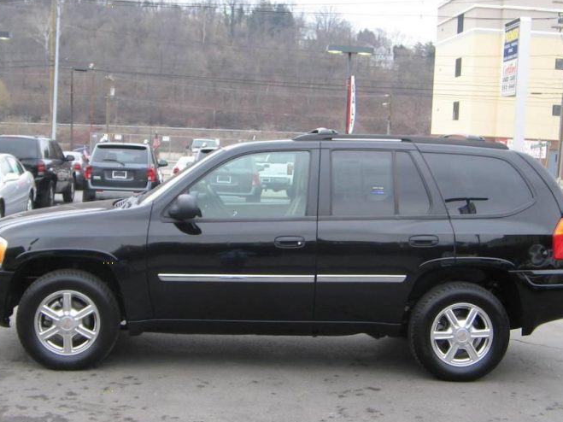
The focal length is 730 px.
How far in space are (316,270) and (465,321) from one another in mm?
1233

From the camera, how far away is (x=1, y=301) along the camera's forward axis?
5.58 m

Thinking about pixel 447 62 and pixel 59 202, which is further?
pixel 447 62

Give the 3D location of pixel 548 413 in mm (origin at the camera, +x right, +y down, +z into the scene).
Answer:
(1871, 1420, 5081)

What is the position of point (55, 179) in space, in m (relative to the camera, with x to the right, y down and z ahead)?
(-5.83, -0.80, 18.70)

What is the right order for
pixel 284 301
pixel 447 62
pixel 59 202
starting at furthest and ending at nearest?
pixel 447 62 > pixel 59 202 > pixel 284 301

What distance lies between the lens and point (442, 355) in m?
5.62

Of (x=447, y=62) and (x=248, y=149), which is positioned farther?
(x=447, y=62)

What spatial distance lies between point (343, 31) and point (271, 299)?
70079 mm

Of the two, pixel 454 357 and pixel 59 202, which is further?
pixel 59 202

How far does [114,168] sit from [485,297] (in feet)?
41.9

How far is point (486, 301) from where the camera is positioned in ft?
18.3

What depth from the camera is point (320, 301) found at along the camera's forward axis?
5531mm

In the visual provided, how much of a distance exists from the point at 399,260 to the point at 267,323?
1113 millimetres

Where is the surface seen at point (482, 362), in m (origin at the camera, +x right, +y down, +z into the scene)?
(1.56, 1.18, 5.65)

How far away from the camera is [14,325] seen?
6.98 meters

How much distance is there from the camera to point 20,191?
14.3 m

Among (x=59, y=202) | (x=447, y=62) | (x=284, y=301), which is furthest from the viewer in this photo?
(x=447, y=62)

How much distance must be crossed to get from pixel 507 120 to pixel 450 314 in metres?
58.3

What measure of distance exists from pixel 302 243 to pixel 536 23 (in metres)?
62.0

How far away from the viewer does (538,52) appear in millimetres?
60847

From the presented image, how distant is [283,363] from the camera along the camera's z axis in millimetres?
6048

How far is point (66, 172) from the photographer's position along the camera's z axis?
65.1 feet
